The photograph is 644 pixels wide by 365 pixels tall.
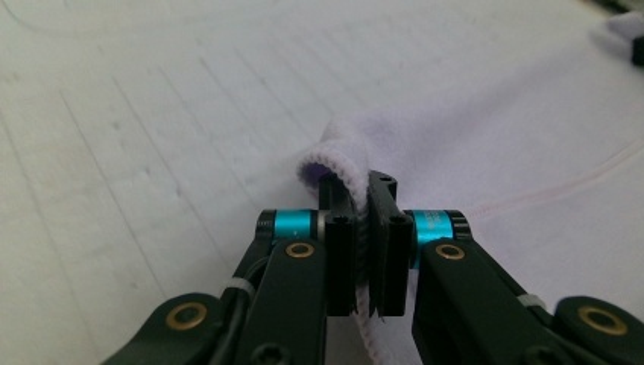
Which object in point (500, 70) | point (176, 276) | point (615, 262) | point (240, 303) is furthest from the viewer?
point (500, 70)

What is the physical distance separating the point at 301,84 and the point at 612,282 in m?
0.171

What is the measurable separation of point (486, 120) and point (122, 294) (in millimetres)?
195

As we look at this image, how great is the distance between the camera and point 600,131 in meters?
0.216

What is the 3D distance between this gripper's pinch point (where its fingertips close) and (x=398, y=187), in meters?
0.040

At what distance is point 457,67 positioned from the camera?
217mm

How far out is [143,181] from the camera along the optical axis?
0.387ft

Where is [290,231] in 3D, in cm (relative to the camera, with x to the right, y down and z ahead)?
(-0.8, 1.2, 8.2)

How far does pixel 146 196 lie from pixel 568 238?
184 mm

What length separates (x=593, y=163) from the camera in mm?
194

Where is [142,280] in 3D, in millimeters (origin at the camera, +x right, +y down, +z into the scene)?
(-55, 30, 100)

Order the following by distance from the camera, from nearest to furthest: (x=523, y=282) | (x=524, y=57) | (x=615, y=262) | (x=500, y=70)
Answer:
(x=523, y=282) < (x=615, y=262) < (x=500, y=70) < (x=524, y=57)

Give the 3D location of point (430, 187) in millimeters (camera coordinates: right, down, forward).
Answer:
(51, 3, 154)

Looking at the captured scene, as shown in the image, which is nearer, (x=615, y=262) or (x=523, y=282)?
(x=523, y=282)

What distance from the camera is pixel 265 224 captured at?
0.083 meters

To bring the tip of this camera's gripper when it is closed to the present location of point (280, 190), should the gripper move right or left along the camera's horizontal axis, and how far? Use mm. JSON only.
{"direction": "left", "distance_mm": 26}

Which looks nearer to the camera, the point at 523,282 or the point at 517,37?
the point at 523,282

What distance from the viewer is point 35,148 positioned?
115 mm

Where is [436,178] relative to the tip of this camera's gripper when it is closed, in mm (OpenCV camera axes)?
(46, -9, 47)

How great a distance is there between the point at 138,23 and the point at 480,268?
187 mm

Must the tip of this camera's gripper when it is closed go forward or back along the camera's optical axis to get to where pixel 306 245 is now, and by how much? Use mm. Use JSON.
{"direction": "back", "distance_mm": 41}

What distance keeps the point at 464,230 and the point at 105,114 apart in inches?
5.35

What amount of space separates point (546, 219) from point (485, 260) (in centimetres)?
11.8

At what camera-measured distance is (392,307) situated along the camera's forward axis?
8.0cm

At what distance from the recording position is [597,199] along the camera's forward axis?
17.6cm

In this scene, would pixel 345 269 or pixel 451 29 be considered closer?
pixel 345 269

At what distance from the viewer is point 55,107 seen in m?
0.126
